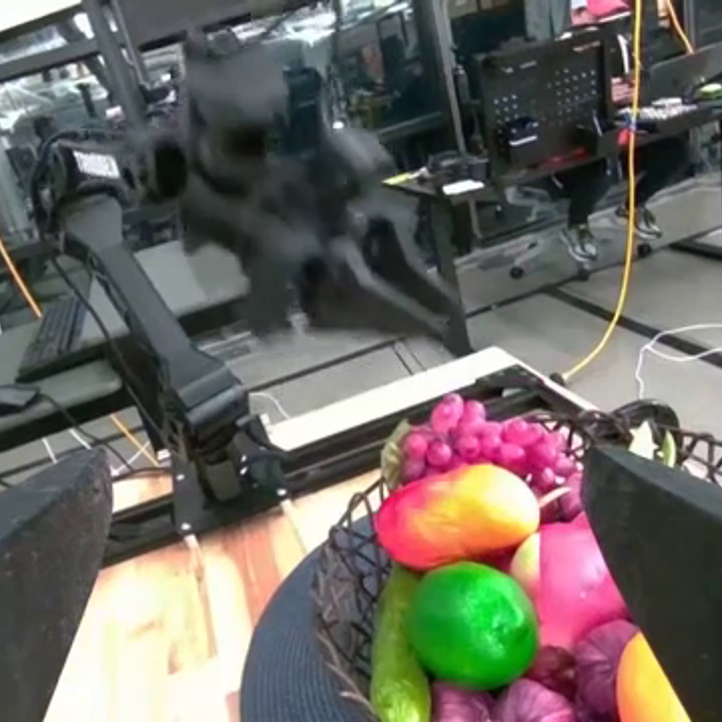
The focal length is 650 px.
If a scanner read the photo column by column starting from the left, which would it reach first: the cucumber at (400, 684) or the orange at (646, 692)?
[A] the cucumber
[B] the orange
A

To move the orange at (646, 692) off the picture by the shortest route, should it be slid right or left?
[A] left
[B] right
B

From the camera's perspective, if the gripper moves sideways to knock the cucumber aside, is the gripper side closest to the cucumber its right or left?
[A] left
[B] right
B

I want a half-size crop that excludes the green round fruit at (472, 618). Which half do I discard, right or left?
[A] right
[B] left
A

